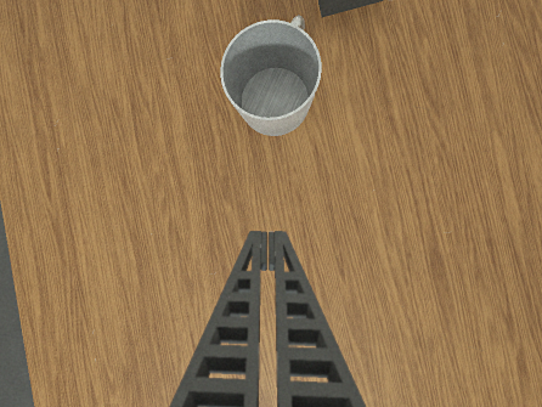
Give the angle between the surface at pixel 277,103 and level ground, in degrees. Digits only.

0

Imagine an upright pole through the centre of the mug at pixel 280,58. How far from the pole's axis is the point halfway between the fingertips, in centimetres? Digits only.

12.9

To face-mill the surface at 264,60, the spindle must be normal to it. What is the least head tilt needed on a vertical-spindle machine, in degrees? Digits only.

88

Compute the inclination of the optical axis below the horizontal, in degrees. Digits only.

86

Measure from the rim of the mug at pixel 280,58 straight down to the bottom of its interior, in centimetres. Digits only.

10.6

